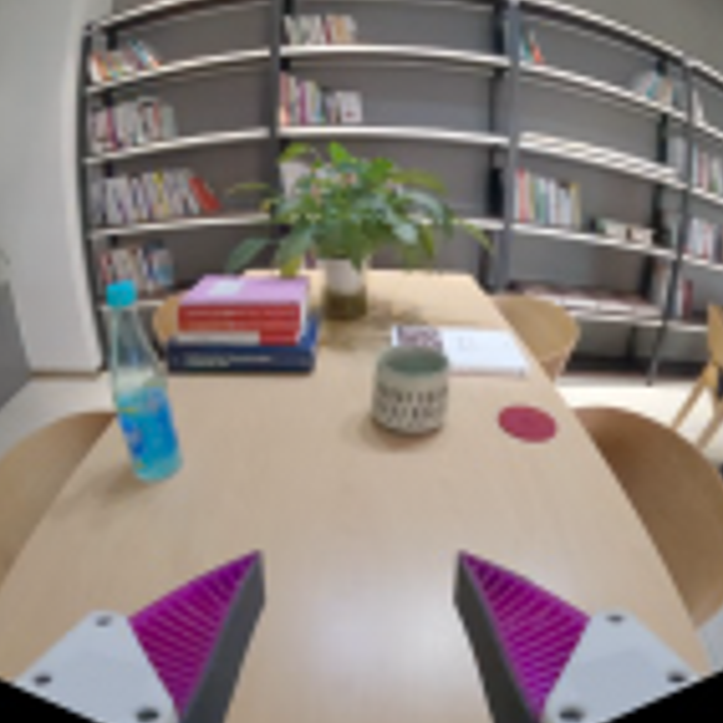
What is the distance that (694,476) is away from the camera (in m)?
0.524

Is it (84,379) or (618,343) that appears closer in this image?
(84,379)

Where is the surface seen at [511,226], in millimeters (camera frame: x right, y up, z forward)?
(698, 634, 1927)

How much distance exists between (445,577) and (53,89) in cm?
260.9

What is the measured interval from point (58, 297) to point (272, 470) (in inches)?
89.20

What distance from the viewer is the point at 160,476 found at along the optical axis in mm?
469

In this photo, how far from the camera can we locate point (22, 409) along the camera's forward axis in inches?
76.23

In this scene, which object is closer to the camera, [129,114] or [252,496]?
[252,496]

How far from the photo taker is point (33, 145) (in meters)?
1.648

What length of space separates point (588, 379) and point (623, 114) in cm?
158.1

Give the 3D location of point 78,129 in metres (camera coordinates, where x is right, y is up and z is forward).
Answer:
(-1.463, 1.243, 1.728)

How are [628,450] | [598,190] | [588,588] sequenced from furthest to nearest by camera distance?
[598,190] → [628,450] → [588,588]

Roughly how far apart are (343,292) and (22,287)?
7.353ft

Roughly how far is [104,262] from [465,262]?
203.4 cm

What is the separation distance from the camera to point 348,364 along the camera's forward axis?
75.9 cm

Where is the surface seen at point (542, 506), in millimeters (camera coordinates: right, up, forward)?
(201, -158, 445)

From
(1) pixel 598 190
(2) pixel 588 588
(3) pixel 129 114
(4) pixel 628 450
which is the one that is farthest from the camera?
(1) pixel 598 190

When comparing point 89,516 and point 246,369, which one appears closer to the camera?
point 89,516

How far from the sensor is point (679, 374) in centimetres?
237.2

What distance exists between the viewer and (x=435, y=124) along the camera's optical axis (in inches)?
79.55

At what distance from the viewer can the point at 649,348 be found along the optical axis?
2488 millimetres

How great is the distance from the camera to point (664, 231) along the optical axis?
6.716 feet

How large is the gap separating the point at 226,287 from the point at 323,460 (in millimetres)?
383
